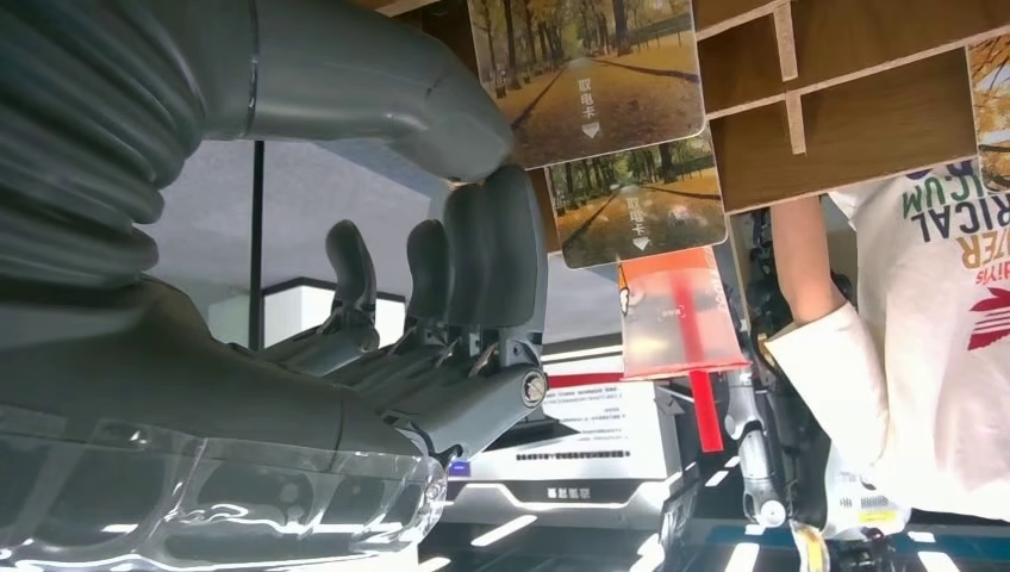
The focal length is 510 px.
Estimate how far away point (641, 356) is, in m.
0.352
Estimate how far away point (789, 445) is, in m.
1.726
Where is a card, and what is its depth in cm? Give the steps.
Pixel: (636, 199)
Edges: (555, 218), (718, 186)
Apparent size = √((718 - 555)² + (218 - 186)²) = 166 px
True size ≈ 5.3 cm
Depth = focal length × true size / apparent size = 510 × 5.3 / 166 = 16.3 cm
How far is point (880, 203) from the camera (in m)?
0.720
